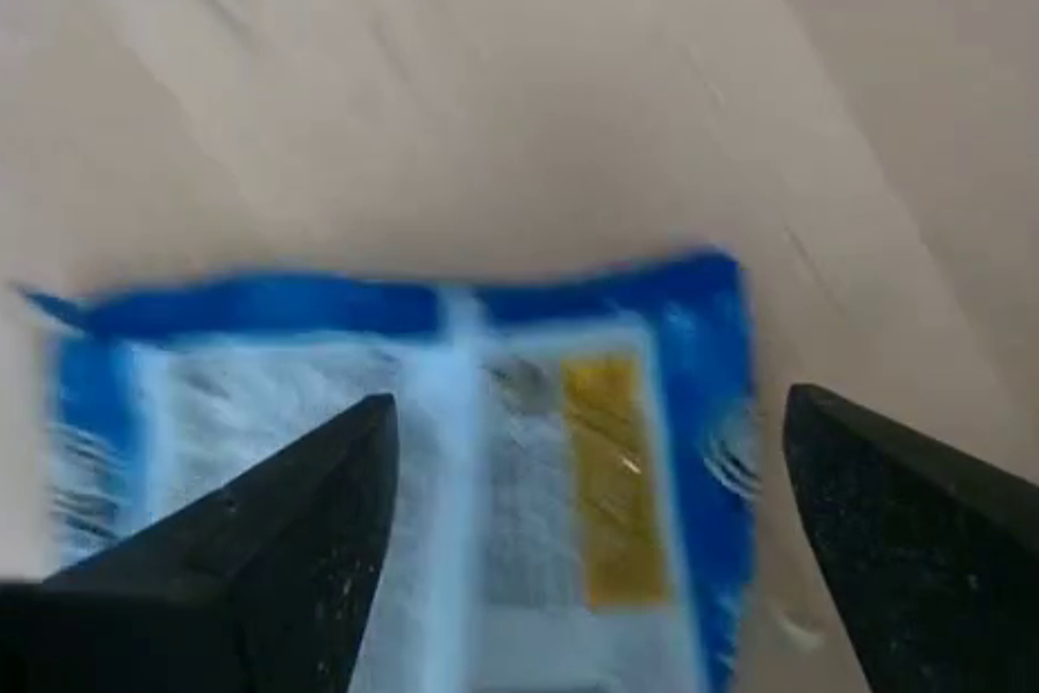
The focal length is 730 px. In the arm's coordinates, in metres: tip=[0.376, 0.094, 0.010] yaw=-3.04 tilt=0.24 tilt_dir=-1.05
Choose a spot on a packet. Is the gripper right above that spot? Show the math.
Packet: pixel (566, 573)
Spot straight below the gripper: (596, 414)
Gap right in the image ≈ -0.005 m
Gap up in the image ≈ -0.028 m
Image right, in the arm's axes = (cos(yaw), sin(yaw)) = (cos(-3.04), sin(-3.04)) = (-0.995, -0.101)
Image up, in the arm's axes = (-sin(yaw), cos(yaw)) = (0.101, -0.995)
Move = gap right × image right + gap up × image up = -0.005 × (-0.995, -0.101) + (-0.028) × (0.101, -0.995) = (0.002, 0.028) m
New position = tip + move = (0.376, 0.094) + (0.002, 0.028) = (0.378, 0.122) m
Distance to move = √(0.002² + 0.028²) = 0.028 m
Lined up (within 0.02 m)? 0.028 ≥ 0.02, so no
